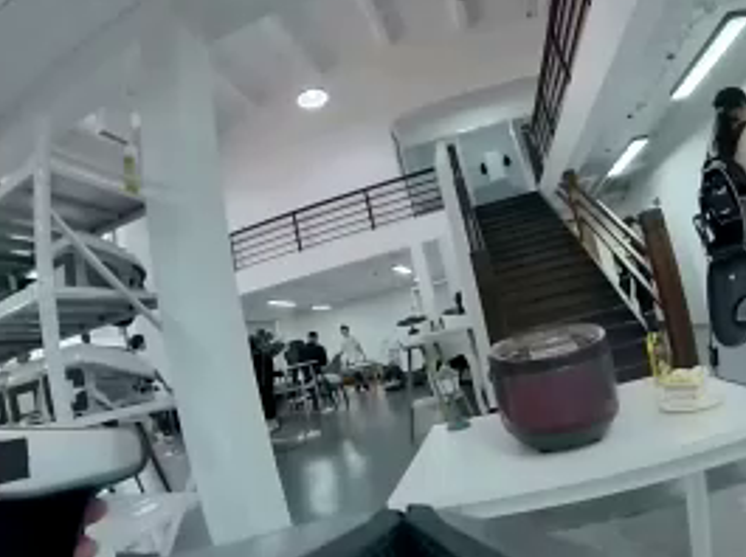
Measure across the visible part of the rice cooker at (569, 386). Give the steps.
Physical span ≈ 22.9 cm
Opposite edges: (497, 398), (614, 379)
Apparent span = √((614 − 497)² + (398 − 379)²) = 119 px
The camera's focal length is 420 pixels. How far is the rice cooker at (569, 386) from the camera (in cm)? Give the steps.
Depth = focal length × physical span / apparent span = 420 × 22.9 / 119 = 80.8 cm
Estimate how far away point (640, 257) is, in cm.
338.4
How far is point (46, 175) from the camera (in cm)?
109.7
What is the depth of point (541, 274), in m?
4.843
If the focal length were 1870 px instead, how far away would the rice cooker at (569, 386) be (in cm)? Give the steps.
Depth = focal length × physical span / apparent span = 1870 × 22.9 / 119 = 359.9 cm
